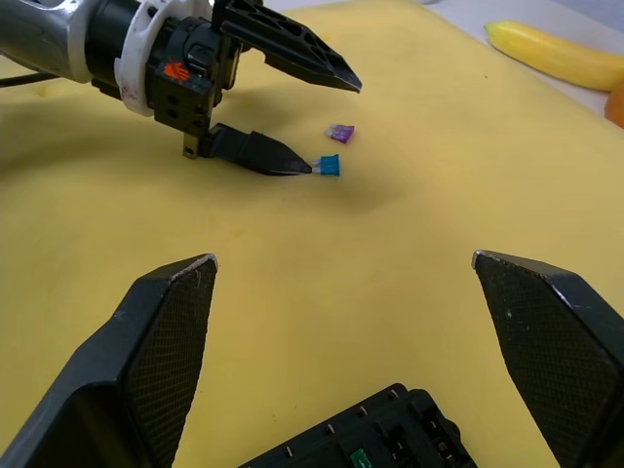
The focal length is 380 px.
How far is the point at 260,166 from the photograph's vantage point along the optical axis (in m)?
0.23

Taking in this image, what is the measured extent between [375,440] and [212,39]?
0.625 ft

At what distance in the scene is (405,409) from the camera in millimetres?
134

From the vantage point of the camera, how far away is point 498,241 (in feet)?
0.72

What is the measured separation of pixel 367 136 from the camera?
27.3 centimetres

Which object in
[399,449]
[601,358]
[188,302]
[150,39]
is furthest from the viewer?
[150,39]

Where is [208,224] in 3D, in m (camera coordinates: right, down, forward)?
(-0.055, -0.005, 0.203)

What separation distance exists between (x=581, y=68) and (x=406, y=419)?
0.50 metres

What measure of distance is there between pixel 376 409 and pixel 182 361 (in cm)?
8.3

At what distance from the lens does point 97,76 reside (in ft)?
0.67

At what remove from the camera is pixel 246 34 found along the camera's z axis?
0.19 metres

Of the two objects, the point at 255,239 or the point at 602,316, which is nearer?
the point at 602,316

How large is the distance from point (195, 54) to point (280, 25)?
0.147ft

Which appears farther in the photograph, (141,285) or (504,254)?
(504,254)

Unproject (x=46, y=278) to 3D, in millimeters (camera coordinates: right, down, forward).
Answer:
(-122, 20, 175)

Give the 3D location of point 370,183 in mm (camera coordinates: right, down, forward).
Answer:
(37, -31, 241)

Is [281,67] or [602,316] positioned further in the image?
[281,67]

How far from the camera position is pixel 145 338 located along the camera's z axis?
0.203 feet

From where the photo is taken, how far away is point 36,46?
189 mm

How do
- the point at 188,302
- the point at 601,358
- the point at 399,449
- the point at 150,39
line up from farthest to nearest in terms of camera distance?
the point at 150,39
the point at 399,449
the point at 188,302
the point at 601,358

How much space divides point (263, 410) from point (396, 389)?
5.1 centimetres

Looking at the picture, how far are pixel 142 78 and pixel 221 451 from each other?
170 millimetres

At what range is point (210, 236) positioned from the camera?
199mm
